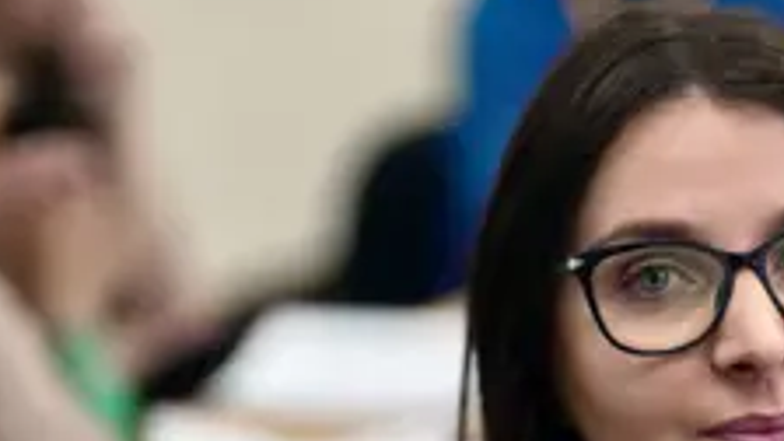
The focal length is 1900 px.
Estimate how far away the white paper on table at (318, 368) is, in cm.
196.6
